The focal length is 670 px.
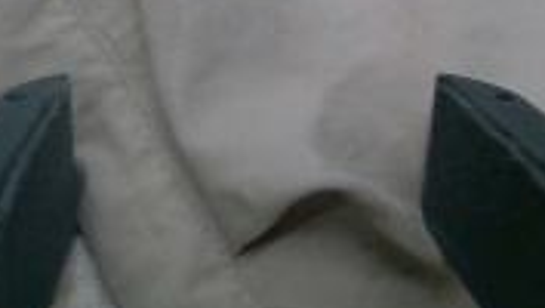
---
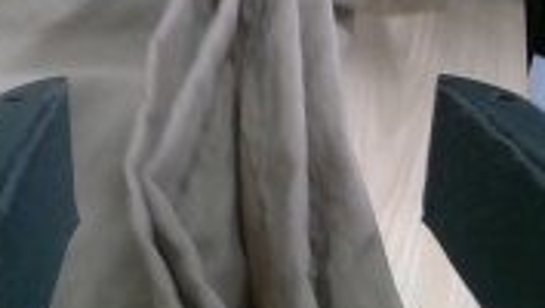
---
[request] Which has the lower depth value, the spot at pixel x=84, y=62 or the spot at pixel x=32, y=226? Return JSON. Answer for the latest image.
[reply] {"result": "spot at pixel x=32, y=226"}
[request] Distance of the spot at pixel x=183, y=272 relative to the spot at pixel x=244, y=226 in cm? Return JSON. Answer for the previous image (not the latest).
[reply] {"result_cm": 1.1}
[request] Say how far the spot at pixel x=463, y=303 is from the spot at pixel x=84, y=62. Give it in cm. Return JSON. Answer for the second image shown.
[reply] {"result_cm": 15.0}
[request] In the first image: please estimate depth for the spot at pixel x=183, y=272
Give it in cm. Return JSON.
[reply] {"result_cm": 9.3}
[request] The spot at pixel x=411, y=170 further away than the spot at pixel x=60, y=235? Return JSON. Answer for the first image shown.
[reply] {"result": true}
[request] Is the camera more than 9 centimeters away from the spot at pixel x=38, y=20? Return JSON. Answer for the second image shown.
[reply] {"result": true}
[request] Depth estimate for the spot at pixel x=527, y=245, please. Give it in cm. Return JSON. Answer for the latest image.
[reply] {"result_cm": 8.3}
